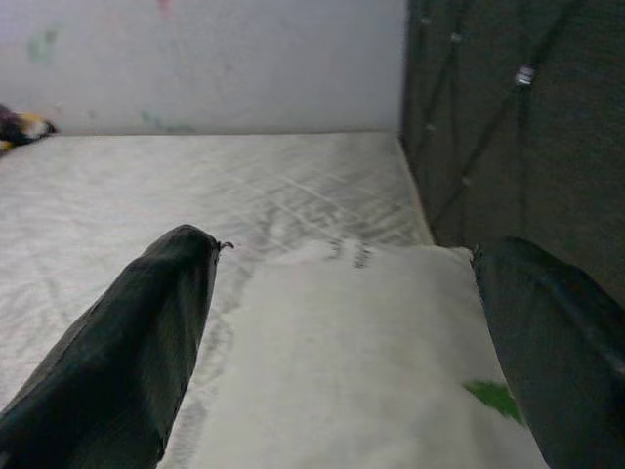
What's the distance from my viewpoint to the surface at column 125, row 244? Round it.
Approx. 31 in
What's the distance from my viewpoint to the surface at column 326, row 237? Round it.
Approx. 31 in
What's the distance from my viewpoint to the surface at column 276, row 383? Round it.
Approx. 13 in
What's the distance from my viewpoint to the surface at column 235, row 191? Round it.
Approx. 38 in
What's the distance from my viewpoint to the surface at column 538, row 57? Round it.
Approx. 14 in
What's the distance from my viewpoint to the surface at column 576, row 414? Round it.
Approx. 3 in
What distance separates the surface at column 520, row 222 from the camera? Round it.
Approx. 15 in
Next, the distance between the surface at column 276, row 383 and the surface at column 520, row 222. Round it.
Approx. 11 in
